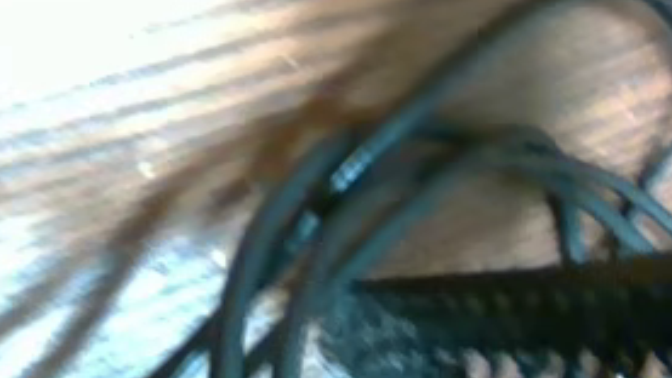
Query: Find how much deeper point (500,117) is than point (120,153) in this image. Answer in cm. Return JSON.
Result: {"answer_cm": 4.2}
Query: Compute the depth of point (365,364) in camera coordinates. Answer in cm. Return JSON.
Result: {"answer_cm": 13.9}
Query: Work out how far point (73,119) is from the camera's viewpoint. Answer in cm. Return JSON.
Result: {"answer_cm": 11.5}
Query: Report the depth value at point (530,42). Answer in cm. Return JSON.
Result: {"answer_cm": 16.1}
Query: Work out how far point (530,83) is from the camera's viewpoint. Answer in cm. Return JSON.
Result: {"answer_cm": 16.4}
Query: What depth would a depth sensor at the camera report for point (665,23)? Answer in cm. Return JSON.
Result: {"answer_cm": 17.9}
Query: Point (120,153) and point (365,364): distance? Answer in cm. Return JSON.
Result: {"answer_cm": 5.5}
Query: How far does point (665,23) sit from point (530,83)? Answer in cm. Return JSON.
Result: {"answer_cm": 3.6}
